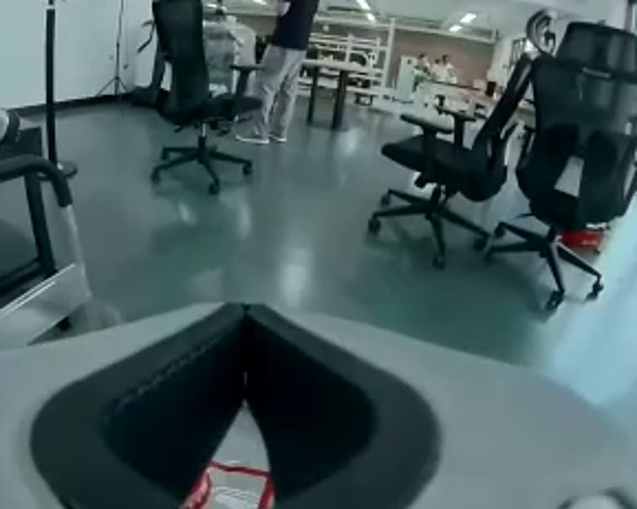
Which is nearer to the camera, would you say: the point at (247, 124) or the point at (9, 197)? The point at (9, 197) is nearer the lens.
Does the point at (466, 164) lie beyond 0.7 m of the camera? Yes
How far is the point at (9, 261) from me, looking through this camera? About 0.9 m.
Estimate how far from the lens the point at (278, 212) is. I'd estimate 1.8 m.
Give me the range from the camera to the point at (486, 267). Estimated at 1.7 m.
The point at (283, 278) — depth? That's 1.3 m.
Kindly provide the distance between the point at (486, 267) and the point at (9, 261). My estimate is 2.0 m.
